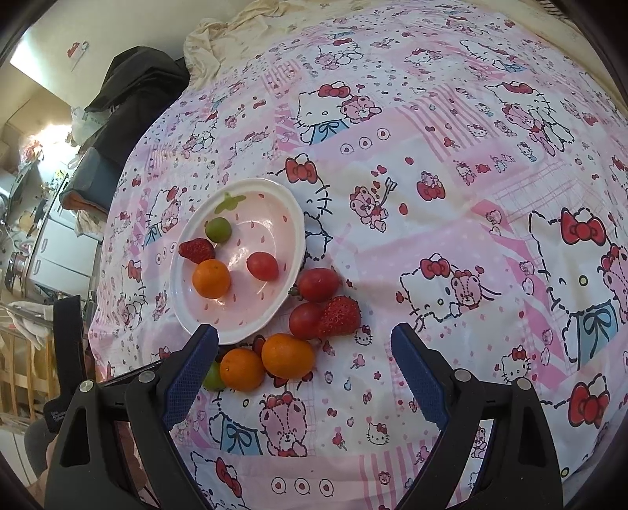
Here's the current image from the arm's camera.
**Question:** With fake shallow focus locked on the nearest part of the scene, which of the green fruit @ (219, 229) or the strawberry @ (341, 317) would look crisper?
**Answer:** the strawberry

**Question:** Trading the positions of the green fruit @ (219, 229) and the strawberry @ (341, 317), which of them, the green fruit @ (219, 229) or the strawberry @ (341, 317), moves to the right?
**Answer:** the green fruit

**Question:** If the only one of the green fruit @ (219, 229) and the strawberry @ (341, 317) left unmoved is the one nearest the lens, is the green fruit @ (219, 229) left unmoved?
**Answer:** no

